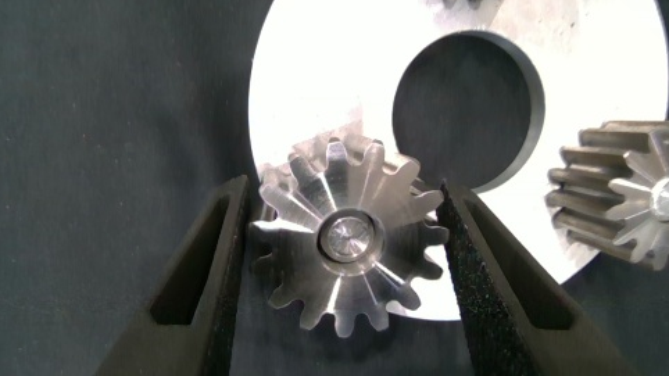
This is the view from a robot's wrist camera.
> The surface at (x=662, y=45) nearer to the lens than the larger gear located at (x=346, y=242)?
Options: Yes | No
No
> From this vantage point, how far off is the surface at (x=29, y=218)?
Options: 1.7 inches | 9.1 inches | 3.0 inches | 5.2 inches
5.2 inches
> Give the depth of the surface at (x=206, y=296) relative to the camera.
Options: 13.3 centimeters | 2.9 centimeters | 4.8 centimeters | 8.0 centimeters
8.0 centimeters
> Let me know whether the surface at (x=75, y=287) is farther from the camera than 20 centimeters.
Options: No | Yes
No
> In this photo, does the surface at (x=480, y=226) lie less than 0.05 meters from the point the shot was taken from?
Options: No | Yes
No
